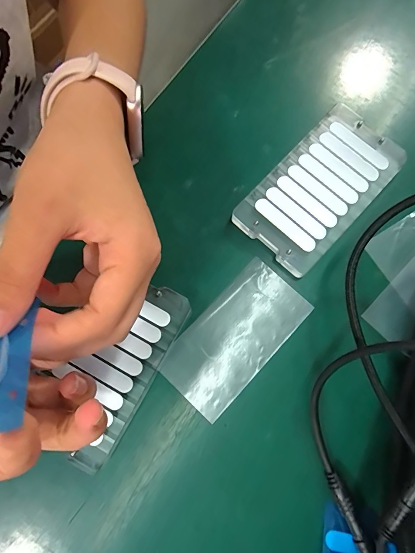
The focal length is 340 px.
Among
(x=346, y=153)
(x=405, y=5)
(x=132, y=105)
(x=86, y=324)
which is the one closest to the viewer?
(x=86, y=324)

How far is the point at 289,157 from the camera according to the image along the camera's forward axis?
25.2 centimetres

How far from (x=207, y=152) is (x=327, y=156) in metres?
0.090

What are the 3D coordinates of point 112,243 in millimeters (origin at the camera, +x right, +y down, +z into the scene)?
(-41, -15, 148)

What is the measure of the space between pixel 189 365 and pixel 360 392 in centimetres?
11.6

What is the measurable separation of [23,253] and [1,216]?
215 millimetres

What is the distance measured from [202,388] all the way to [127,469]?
0.069 m

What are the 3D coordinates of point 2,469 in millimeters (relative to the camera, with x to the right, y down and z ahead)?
(-85, 80, 141)

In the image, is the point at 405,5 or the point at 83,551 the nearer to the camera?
the point at 83,551

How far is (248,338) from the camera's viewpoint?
9.30 inches

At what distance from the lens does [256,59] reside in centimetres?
28.0

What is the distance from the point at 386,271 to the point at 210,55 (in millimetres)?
219

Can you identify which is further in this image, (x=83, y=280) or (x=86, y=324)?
(x=83, y=280)

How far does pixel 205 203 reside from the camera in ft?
0.833

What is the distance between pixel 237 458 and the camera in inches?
8.56

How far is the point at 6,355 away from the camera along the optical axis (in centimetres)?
13.4

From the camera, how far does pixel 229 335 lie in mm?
236

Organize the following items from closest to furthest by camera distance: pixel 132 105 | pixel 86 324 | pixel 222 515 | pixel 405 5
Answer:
pixel 86 324 → pixel 132 105 → pixel 222 515 → pixel 405 5

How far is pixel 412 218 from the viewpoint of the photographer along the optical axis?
0.250 m

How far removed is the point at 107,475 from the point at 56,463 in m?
0.033

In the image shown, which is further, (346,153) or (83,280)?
(346,153)

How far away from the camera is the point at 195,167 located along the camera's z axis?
0.854 feet

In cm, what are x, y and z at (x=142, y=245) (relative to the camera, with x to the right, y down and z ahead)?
(-2.9, -1.4, 15.3)
